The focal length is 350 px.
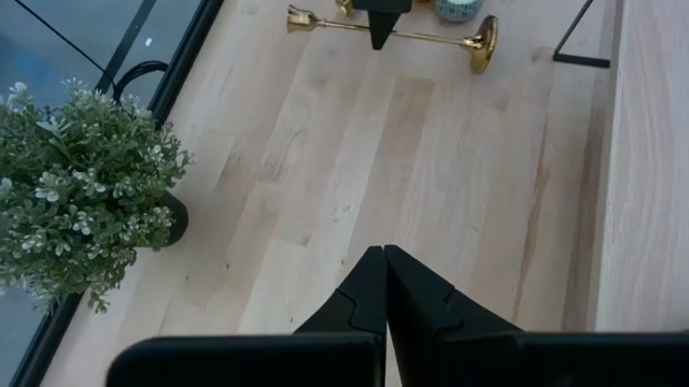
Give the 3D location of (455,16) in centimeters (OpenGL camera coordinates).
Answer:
(14.7, 24.3, -46.5)

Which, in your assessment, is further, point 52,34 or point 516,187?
point 52,34

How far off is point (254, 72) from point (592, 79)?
442 mm

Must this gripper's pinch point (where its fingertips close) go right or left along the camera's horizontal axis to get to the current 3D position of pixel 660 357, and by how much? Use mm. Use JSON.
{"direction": "right", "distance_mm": 22}

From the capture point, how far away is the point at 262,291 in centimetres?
40.0

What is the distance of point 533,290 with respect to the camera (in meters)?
0.36

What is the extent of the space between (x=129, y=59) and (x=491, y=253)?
6.111 feet

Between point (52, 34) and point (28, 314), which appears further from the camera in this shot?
point (52, 34)

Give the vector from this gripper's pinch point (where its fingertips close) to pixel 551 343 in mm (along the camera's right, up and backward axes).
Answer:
(11, 4, 74)

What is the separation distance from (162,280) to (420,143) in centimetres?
35.6

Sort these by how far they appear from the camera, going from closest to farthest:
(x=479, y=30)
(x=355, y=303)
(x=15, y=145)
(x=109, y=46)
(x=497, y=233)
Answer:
(x=355, y=303) → (x=15, y=145) → (x=497, y=233) → (x=479, y=30) → (x=109, y=46)

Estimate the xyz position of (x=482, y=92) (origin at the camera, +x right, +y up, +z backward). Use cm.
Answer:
(17.2, 13.2, -44.0)

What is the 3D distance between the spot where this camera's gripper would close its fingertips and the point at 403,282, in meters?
0.03

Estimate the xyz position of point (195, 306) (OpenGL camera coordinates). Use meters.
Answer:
(-0.177, -0.129, -0.404)

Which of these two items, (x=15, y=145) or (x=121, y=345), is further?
(x=121, y=345)

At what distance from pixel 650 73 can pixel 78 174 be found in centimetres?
43.4

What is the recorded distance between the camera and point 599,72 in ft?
1.41

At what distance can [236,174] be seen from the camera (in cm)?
44.8

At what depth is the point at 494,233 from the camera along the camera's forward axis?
0.39 metres

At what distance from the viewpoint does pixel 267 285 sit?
0.40 metres

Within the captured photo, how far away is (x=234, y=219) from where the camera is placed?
16.95 inches

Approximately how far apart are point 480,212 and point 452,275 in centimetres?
8.0

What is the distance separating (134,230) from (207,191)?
0.16 metres

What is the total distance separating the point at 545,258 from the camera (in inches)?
14.69

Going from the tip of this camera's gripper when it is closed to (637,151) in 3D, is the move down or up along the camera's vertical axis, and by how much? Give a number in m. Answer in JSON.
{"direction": "up", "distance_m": 0.053}

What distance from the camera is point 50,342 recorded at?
1.310 feet

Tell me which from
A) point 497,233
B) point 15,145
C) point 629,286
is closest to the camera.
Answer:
point 629,286
